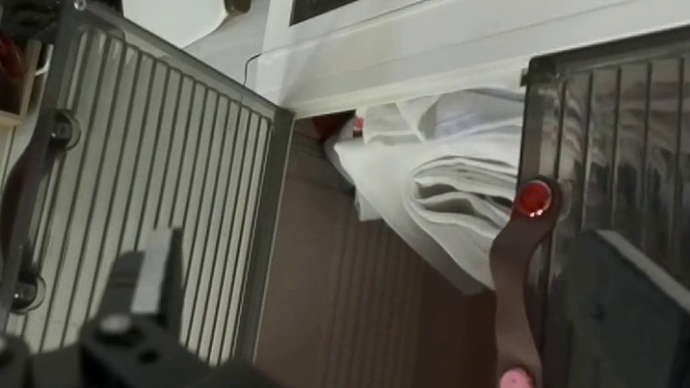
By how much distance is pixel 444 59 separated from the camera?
1.159ft

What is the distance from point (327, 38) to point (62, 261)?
208 mm

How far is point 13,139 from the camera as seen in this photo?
2221 millimetres

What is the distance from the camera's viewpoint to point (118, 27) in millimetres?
349

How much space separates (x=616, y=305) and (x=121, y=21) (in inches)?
11.18

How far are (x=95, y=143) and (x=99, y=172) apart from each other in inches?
0.59

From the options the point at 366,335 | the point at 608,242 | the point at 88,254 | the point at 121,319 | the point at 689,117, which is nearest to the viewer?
the point at 121,319

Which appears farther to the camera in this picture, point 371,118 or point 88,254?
point 371,118

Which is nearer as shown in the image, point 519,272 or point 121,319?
point 121,319

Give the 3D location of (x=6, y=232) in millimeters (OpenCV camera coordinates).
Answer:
(-152, 18, 300)

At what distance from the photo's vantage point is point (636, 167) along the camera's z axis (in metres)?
0.29

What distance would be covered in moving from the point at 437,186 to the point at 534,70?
0.389ft

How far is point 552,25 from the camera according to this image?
0.31m

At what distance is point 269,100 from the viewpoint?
18.27 inches

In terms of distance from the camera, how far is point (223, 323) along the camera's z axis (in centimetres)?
44.3

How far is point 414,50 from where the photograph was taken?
0.37 m

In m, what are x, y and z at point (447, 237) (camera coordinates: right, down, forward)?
(0.057, 0.024, 0.416)

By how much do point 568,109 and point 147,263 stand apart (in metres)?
0.22

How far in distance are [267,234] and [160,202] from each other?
4.07 inches

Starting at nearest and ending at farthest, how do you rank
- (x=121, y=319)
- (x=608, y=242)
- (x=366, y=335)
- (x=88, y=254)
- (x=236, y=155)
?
(x=121, y=319) < (x=608, y=242) < (x=88, y=254) < (x=236, y=155) < (x=366, y=335)

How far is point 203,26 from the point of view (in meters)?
1.12

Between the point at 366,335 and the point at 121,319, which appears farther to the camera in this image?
the point at 366,335

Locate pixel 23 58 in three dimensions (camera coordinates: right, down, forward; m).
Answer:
(-0.935, -0.398, 1.946)
